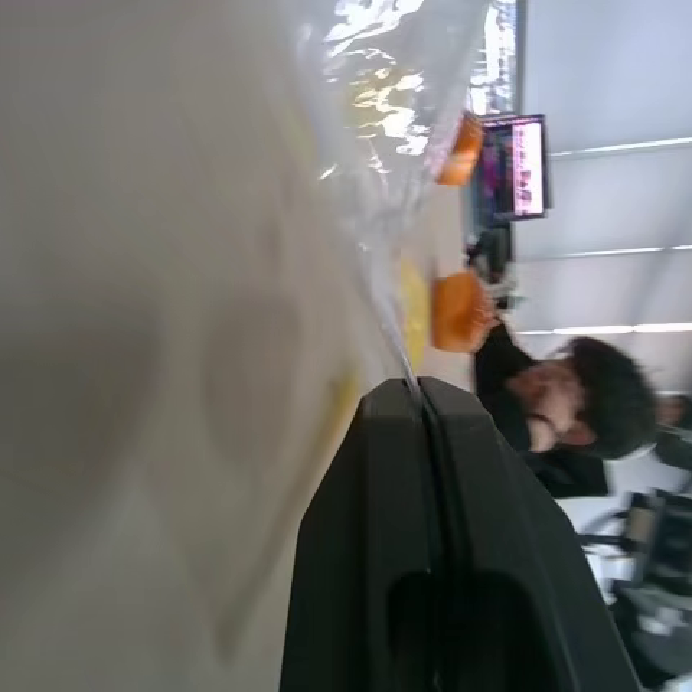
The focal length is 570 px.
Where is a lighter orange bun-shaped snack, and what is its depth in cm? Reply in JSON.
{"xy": [462, 310], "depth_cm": 45.2}
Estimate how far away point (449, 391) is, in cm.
8.9
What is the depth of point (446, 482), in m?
0.067
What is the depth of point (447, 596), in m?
0.061
